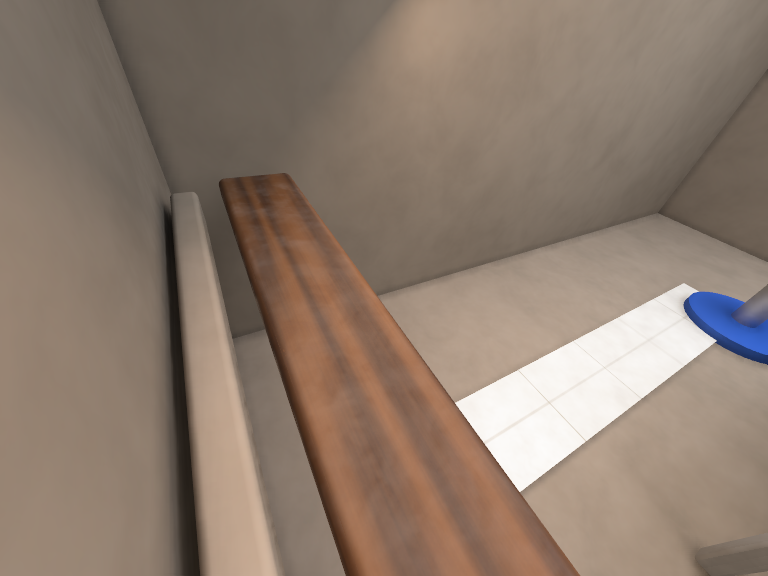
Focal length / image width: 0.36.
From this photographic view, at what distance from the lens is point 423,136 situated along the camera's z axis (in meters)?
1.03

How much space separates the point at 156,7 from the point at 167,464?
2.611ft

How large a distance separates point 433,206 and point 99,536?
1248 mm

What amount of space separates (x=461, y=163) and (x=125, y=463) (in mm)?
1248

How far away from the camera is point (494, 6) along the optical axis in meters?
0.88

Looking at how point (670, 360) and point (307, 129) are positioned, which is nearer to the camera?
point (307, 129)

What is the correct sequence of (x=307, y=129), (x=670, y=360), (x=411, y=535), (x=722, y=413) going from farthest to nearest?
(x=670, y=360)
(x=722, y=413)
(x=307, y=129)
(x=411, y=535)

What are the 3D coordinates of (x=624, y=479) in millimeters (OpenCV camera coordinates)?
(744, 593, 942)

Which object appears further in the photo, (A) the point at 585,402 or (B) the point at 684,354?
(B) the point at 684,354

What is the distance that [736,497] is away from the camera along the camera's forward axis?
936 mm

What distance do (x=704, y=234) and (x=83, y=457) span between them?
11.262 ft

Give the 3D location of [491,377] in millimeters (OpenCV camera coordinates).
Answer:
(414, 345, 1172)

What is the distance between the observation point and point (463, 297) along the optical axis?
4.937 feet

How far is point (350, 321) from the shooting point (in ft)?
1.30

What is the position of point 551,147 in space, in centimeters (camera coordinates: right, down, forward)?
(76.1, -63.8, 138.3)

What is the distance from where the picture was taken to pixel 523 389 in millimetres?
1133

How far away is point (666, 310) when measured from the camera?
5.149 feet

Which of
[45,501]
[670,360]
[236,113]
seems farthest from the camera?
[670,360]

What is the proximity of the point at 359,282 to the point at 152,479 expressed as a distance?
30.6 centimetres

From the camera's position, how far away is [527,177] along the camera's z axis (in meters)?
1.44

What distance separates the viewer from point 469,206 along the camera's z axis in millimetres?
1366

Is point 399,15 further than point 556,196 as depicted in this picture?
No

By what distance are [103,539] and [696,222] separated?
11.298 feet
